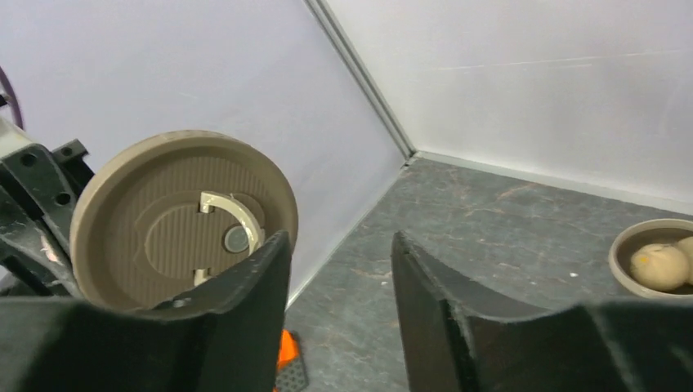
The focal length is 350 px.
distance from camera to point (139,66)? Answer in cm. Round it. 63 centimeters
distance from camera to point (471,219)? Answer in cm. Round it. 69 centimeters
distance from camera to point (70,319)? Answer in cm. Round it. 3 centimeters
